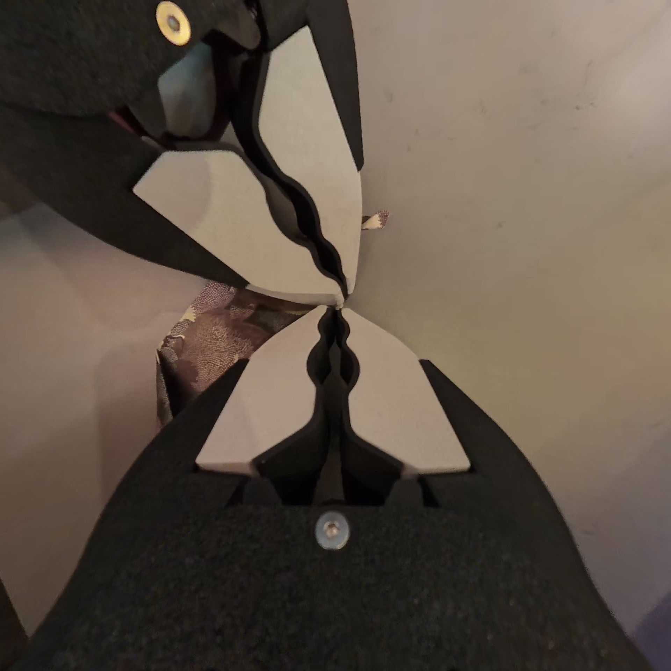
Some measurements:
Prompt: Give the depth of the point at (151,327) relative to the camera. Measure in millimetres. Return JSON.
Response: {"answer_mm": 137}

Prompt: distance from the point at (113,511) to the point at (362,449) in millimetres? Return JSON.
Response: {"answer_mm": 52}

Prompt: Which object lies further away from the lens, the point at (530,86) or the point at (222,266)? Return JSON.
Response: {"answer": "point at (530,86)"}

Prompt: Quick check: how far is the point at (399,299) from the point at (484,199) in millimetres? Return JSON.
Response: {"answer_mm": 80}

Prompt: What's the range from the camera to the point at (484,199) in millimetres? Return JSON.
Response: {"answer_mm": 163}

